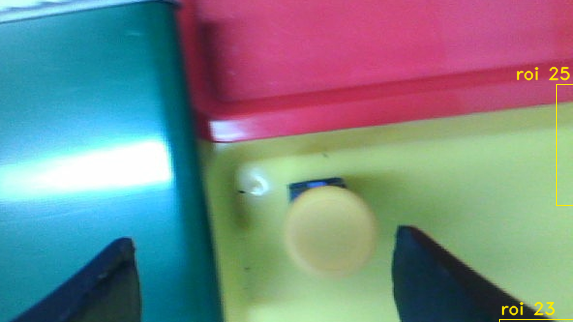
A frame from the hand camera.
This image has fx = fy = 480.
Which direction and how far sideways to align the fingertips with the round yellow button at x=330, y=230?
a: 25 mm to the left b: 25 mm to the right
b
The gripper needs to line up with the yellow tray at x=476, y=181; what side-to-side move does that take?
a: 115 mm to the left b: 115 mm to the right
b
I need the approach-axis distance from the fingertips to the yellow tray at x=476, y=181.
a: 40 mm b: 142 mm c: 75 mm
b
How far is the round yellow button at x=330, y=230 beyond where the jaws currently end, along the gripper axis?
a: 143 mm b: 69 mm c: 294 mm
b
